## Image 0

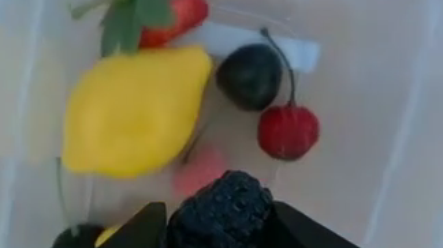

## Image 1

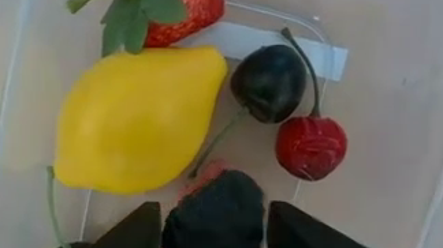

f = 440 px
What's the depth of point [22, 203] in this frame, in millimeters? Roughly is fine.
160 millimeters

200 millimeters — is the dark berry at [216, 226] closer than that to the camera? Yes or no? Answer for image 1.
yes

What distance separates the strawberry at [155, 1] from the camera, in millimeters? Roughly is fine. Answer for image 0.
145 millimeters

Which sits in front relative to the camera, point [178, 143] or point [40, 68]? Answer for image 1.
point [178, 143]

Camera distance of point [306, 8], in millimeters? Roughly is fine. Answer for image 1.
165 millimeters

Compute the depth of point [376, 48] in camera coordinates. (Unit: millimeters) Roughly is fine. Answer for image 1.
169 millimeters

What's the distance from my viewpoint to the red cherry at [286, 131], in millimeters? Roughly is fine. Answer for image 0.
166 millimeters

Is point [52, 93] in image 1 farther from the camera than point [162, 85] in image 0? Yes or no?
yes

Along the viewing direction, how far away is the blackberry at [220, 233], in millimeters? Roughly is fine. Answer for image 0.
96 millimeters

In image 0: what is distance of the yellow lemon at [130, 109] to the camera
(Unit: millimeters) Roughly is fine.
134 millimeters

